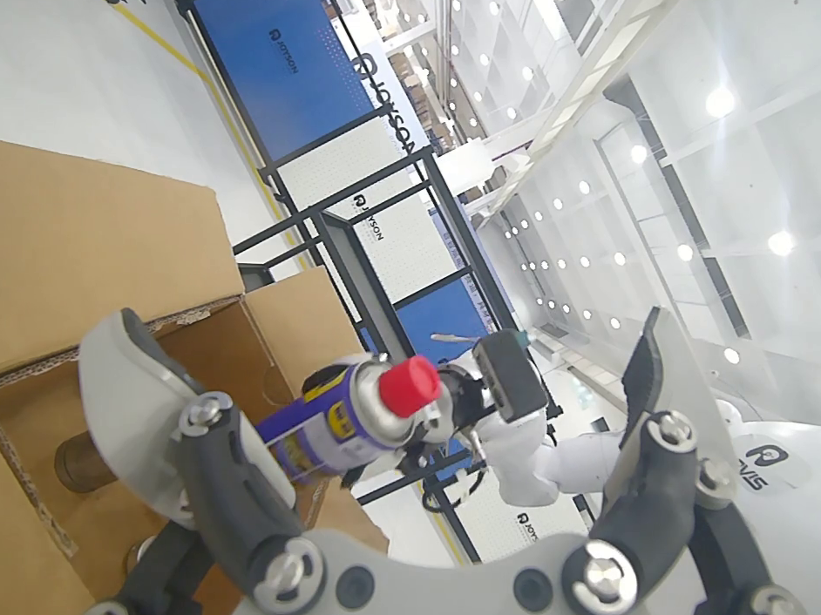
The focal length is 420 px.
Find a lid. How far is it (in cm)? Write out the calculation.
Pixel: (407, 387)
Edge pixels: (396, 365), (423, 407)
Apparent span = √((423 − 396)² + (407 − 365)²) = 50 px
Physical span ≈ 3.0 cm
Depth = focal length × physical span / apparent span = 420 × 3.0 / 50 = 25.2 cm
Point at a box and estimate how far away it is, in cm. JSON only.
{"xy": [36, 243], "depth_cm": 21.7}
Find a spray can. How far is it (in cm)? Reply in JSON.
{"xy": [356, 415], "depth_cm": 23.7}
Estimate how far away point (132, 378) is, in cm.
7.6
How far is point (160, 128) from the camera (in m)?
2.044
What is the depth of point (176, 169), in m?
2.029
